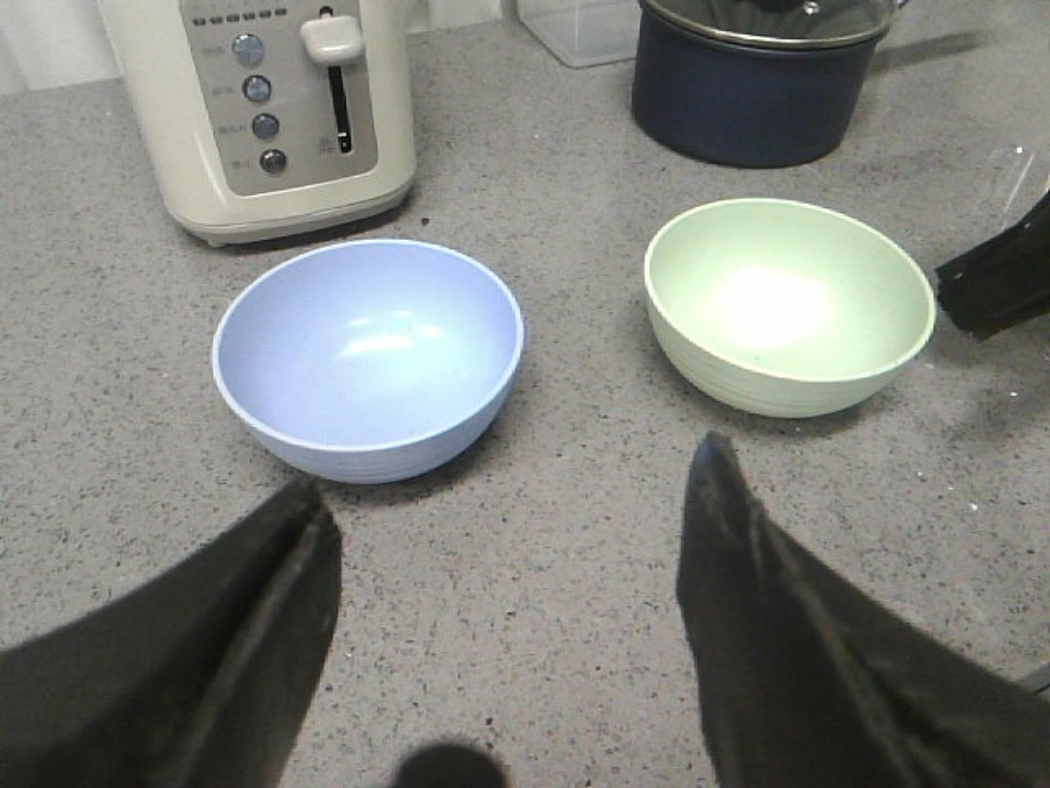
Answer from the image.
How wide is the green bowl located at (789, 307) from the gripper's point of view in inches? Approximately 5.1in.
How far back from the lens is the blue bowl located at (366, 357) in inches? Approximately 15.9in.
